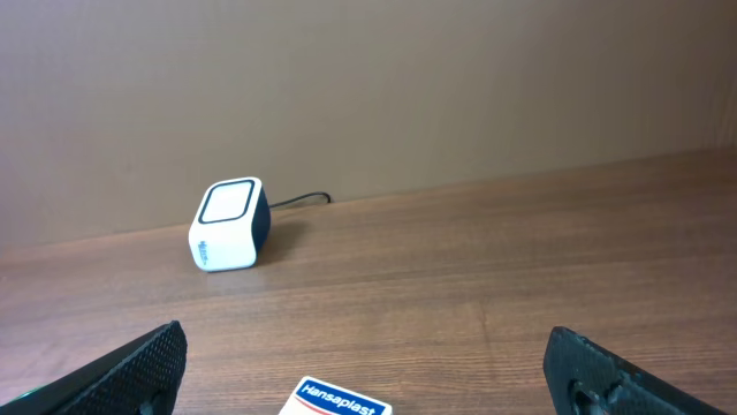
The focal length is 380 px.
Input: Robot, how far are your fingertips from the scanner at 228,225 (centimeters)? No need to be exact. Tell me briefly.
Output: Estimated at 43 cm.
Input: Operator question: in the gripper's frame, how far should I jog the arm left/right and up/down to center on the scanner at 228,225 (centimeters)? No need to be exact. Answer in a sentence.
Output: Move the gripper 18 cm to the left and 15 cm down.
